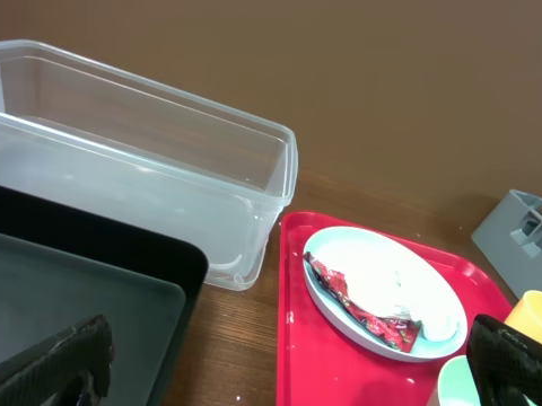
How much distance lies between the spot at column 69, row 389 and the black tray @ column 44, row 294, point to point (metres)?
0.225 meters.

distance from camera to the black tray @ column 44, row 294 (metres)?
0.274 meters.

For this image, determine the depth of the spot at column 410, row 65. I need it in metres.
0.523 meters.

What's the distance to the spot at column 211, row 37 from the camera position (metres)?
0.526 meters.

